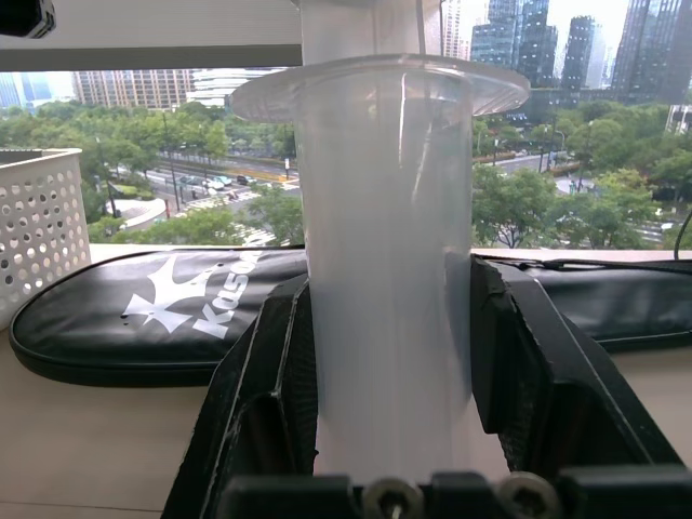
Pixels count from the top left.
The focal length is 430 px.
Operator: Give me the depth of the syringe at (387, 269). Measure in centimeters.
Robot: 8.1 cm, roughly.
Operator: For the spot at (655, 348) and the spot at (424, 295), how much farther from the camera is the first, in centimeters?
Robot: 22.8 cm, approximately.
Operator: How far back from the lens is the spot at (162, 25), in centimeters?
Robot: Depth: 51.3 cm.
